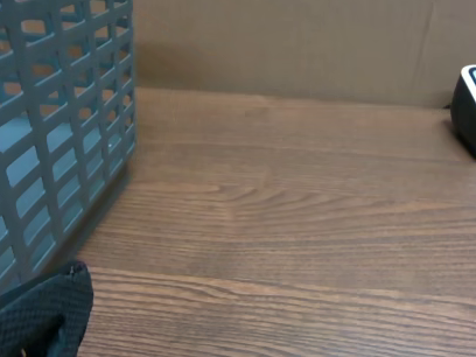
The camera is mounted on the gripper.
**Question:** What would it take, sideways and vertically, for the arm to point at the basket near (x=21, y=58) in centimeters? Roughly is fine.
**Answer:** Roughly 14cm left and 3cm up.

**Question:** Distance from the jaw tips to the basket along the approach axis in centimeters? Roughly is fine.
**Answer:** Close to 13cm.

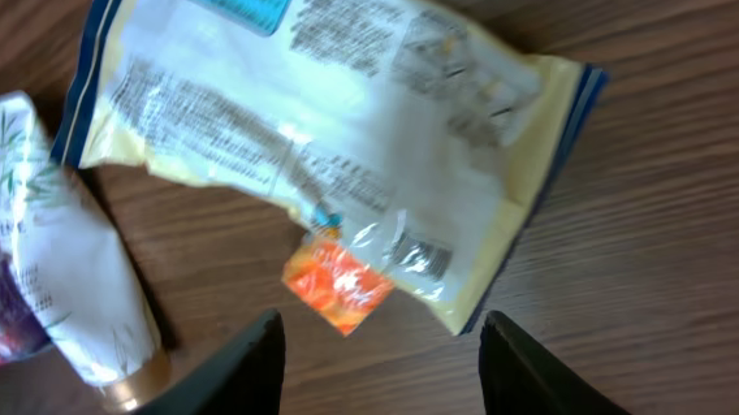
**Question:** Distance from the jaw tips to the orange packet along the approach axis in centimeters? Roughly is fine.
**Answer:** Close to 11cm.

